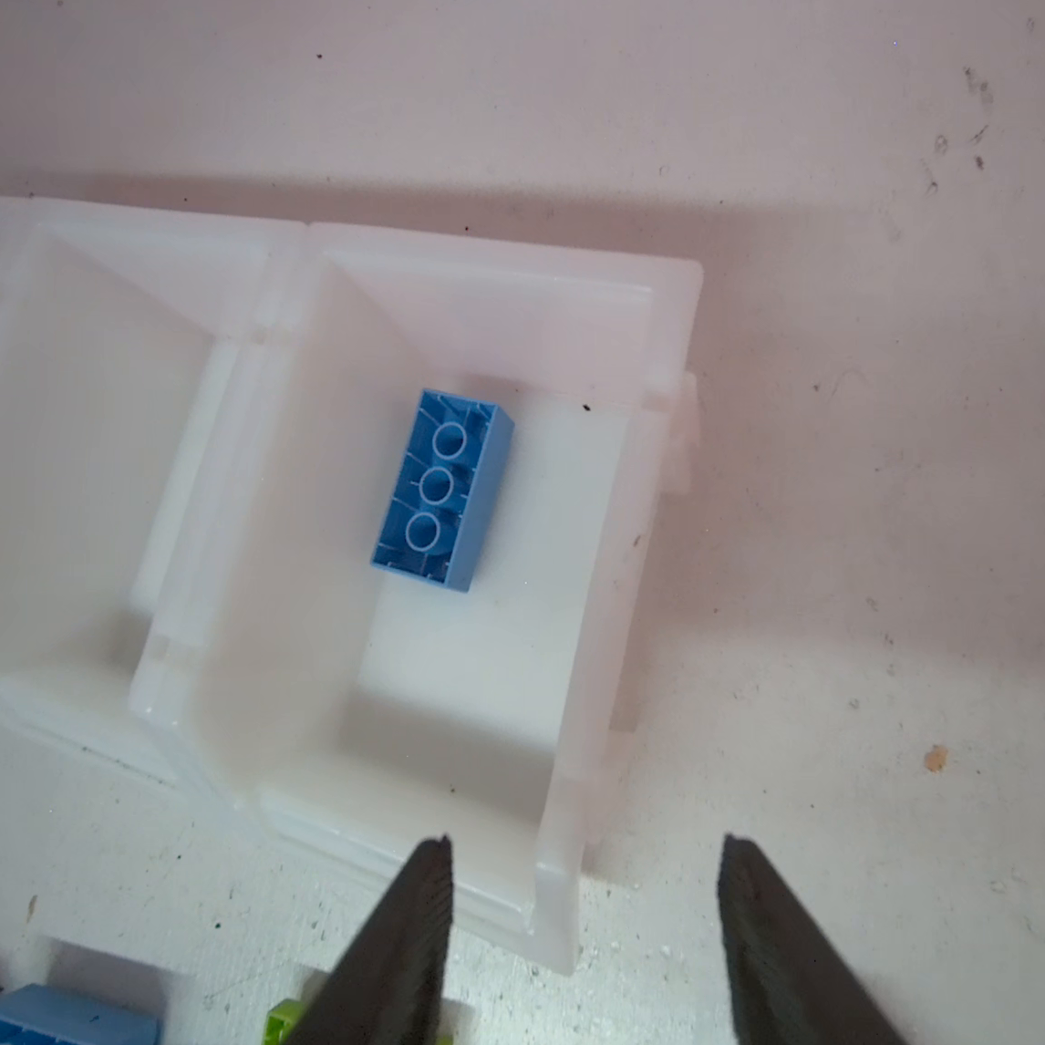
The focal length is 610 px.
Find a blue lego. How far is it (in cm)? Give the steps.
Pixel: (461, 430)
Edge pixels: (419, 578), (473, 399)
Size in pixels = √((473 - 419)² + (578 - 399)²) = 187 px
Actual size ≈ 6.4 cm
Distance = focal length × actual size / size in pixels = 610 × 6.4 / 187 = 20.9 cm
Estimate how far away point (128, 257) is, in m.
0.224
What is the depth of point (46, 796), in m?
0.267
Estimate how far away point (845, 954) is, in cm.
18.5
